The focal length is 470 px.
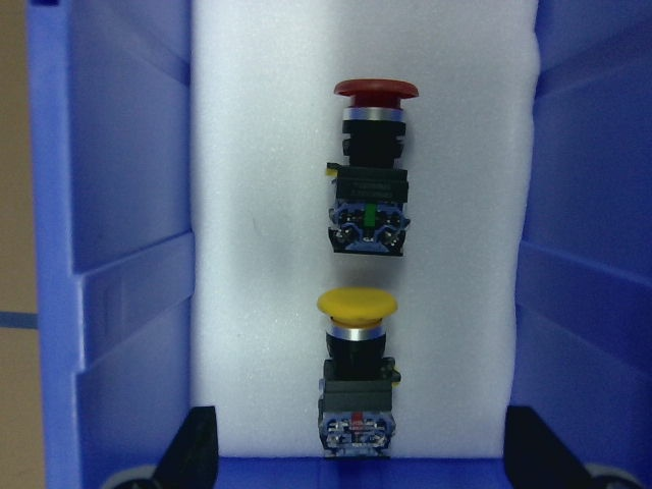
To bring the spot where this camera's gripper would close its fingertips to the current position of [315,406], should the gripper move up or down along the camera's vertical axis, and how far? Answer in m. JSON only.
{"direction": "down", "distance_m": 0.029}

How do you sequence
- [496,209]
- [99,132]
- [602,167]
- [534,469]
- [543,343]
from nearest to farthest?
[534,469], [99,132], [602,167], [543,343], [496,209]

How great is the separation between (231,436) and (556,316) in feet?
0.576

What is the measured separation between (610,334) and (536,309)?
0.054 metres

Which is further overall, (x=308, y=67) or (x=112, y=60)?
(x=308, y=67)

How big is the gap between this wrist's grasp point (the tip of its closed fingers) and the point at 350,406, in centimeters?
6.7

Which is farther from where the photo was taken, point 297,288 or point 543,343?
point 297,288

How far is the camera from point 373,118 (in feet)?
0.673

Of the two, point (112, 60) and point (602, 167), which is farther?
point (602, 167)

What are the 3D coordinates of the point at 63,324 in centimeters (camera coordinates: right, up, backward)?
(-7.9, -2.3, -14.1)

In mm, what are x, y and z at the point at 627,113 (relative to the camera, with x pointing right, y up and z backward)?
(104, 47, -165)

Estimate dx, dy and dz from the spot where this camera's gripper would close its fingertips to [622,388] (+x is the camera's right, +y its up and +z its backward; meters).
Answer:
(0.090, 0.008, -0.004)

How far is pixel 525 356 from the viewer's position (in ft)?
0.778

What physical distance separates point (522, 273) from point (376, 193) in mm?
89

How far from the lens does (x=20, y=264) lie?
277 mm

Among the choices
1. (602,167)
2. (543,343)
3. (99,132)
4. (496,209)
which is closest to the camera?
(99,132)

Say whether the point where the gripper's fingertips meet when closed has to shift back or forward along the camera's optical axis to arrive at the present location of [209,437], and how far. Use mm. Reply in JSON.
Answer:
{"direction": "back", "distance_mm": 24}

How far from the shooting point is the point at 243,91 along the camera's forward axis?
23.4 cm

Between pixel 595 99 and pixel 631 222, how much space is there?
5.3 cm

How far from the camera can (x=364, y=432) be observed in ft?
0.751

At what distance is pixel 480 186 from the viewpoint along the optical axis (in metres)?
0.239

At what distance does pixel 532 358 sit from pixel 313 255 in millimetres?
119

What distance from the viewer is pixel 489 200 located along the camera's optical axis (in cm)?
23.9

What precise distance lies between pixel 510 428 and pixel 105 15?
18.0 cm

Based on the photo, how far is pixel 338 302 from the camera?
224mm

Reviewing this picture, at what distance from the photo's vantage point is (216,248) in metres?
0.244

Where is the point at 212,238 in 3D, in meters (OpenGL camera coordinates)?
(-0.060, 0.004, -0.244)
